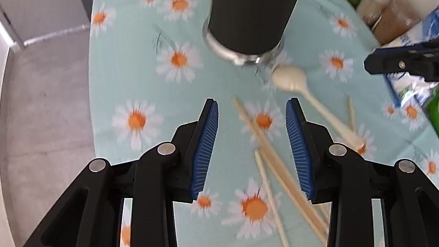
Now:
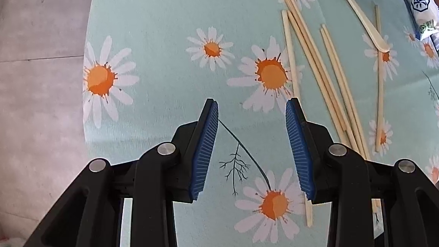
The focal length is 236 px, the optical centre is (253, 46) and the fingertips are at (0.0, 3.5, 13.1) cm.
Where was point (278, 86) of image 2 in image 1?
[261, 216]
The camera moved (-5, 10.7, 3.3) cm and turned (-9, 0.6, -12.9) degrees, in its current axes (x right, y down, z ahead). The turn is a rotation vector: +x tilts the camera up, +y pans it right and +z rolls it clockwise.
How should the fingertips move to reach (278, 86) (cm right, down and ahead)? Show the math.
Match in image 1: (261, 216)
Lens distortion: too large to triangulate
Depth: about 19.0 cm
Right of the camera = (x - centre x) * depth / focal length = (278 - 253) * 19.0 / 236 = 2.0 cm
Down from the camera = (y - centre y) * depth / focal length = (86 - 46) * 19.0 / 236 = 3.2 cm
Offset = (right, down, depth) - fingertips = (2.0, 3.2, 19.0) - (0.0, 3.5, 13.1) = (2.0, -0.3, 5.9) cm
Would closing now pinch that exact spot? no
